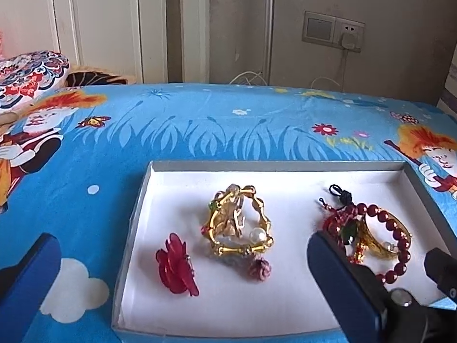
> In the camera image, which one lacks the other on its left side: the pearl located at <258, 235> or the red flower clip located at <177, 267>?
the red flower clip
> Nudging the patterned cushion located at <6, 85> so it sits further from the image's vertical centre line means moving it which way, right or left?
left
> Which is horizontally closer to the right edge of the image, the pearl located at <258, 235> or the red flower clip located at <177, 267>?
the pearl
